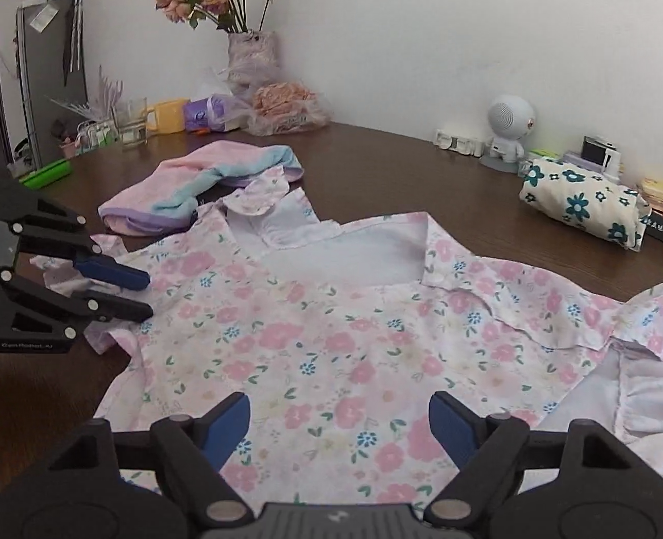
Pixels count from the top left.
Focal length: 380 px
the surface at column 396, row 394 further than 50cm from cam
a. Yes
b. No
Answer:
b
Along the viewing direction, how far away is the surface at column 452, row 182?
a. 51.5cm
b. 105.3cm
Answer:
a
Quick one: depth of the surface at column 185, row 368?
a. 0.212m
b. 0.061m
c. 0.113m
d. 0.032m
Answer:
a
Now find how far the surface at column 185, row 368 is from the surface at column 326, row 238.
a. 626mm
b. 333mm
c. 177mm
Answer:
c
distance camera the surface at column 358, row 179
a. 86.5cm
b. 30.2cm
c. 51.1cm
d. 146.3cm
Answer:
c
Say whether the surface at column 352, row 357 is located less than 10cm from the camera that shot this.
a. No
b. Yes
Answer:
a
